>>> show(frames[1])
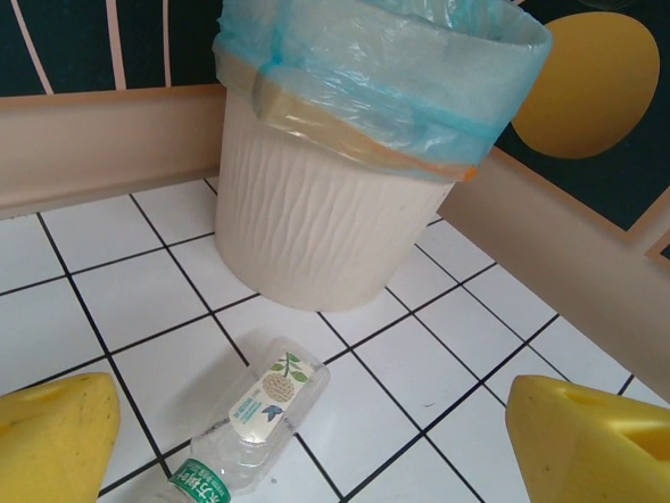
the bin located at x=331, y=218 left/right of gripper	right
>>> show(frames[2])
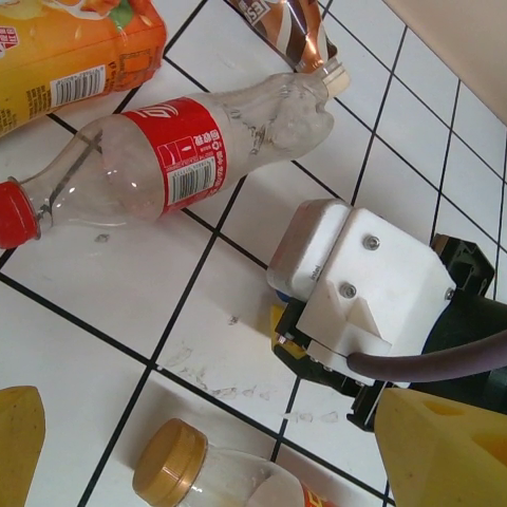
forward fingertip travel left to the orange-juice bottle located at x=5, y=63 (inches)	6
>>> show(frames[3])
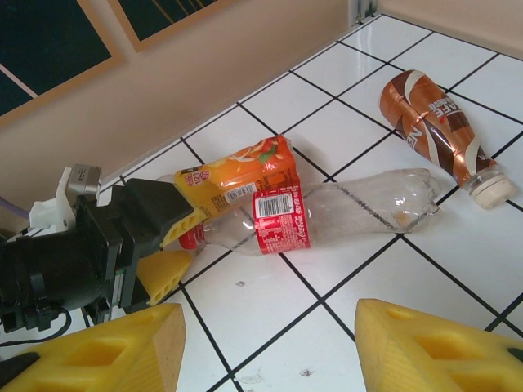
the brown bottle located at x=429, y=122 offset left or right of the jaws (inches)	6 to the right
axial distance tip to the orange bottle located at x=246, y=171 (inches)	9
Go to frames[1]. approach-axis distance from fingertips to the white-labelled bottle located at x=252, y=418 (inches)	6
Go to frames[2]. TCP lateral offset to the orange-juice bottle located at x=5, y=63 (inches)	4 to the left
